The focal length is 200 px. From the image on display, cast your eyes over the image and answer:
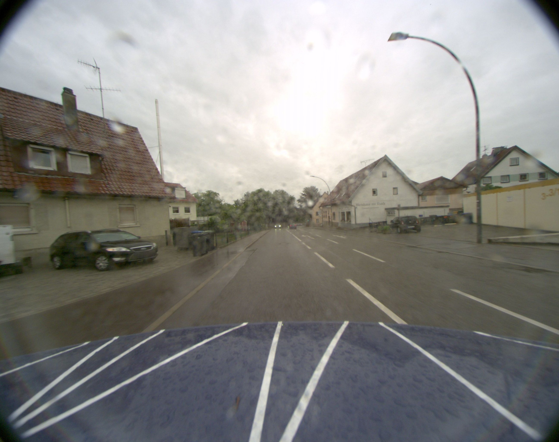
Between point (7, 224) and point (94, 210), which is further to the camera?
point (94, 210)

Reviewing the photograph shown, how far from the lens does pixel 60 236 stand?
963 cm

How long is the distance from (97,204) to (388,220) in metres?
31.4

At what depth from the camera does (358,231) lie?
25094 mm

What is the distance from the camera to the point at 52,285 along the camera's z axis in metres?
5.90

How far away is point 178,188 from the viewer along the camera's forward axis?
32.2 m

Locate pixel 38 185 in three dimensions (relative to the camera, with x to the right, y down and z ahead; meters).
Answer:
(-11.21, -1.76, 9.09)

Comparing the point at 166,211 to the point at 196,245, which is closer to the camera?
the point at 196,245

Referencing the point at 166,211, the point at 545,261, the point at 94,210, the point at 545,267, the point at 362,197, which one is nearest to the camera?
the point at 545,267

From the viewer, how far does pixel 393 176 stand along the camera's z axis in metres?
28.9

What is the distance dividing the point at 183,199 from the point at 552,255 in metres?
36.6

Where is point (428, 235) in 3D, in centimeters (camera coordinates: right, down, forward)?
(1128, 92, 1501)

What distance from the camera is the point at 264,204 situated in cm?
7942

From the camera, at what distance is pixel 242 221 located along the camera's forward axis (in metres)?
29.5

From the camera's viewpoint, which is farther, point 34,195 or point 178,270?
point 34,195

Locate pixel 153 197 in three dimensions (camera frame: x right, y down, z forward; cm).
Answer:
(-827, -164, 1273)

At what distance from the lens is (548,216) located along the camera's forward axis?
11.2m

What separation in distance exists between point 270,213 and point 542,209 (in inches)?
2801

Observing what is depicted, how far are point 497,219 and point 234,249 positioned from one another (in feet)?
67.6

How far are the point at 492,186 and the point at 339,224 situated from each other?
67.8 feet

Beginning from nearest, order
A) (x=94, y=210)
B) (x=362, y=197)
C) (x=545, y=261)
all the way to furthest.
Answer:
1. (x=545, y=261)
2. (x=94, y=210)
3. (x=362, y=197)

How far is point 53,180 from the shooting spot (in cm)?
972

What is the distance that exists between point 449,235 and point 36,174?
80.1 feet
